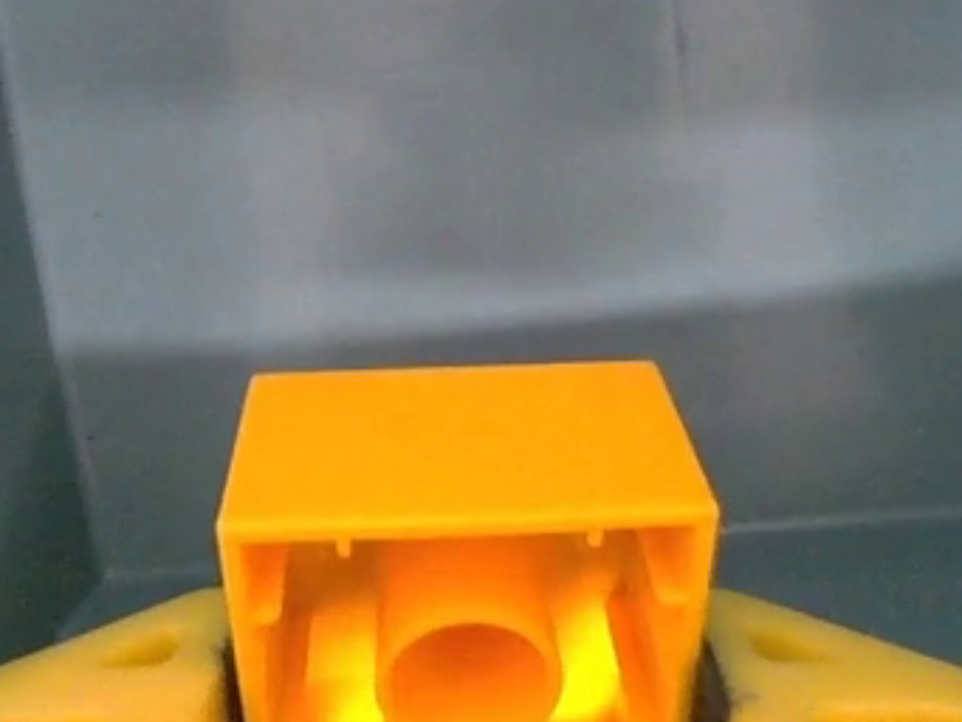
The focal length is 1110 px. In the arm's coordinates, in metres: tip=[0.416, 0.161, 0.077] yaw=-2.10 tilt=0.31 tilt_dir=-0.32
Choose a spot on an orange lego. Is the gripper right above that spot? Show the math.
Orange lego: pixel (466, 497)
Spot straight below the gripper: (464, 650)
Gap right in the picture ~ 0.001 m
Gap up in the picture ~ 0.020 m
Picture right, in the arm's axes = (cos(yaw), sin(yaw)) = (cos(-2.10), sin(-2.10)) = (-0.505, -0.863)
Picture up, in the arm's axes = (-sin(yaw), cos(yaw)) = (0.863, -0.505)
Move = gap right * picture right + gap up * picture up = 0.001 * (-0.505, -0.863) + 0.020 * (0.863, -0.505) = (0.017, -0.011) m
Goal = tip + move = (0.416, 0.161) + (0.017, -0.011) = (0.433, 0.150) m
Length of the move = sqrt(0.017**2 + (-0.011)**2) = 0.02025 m
Lined up (within 0.02 m)? 0.02025 >= 0.02, so no
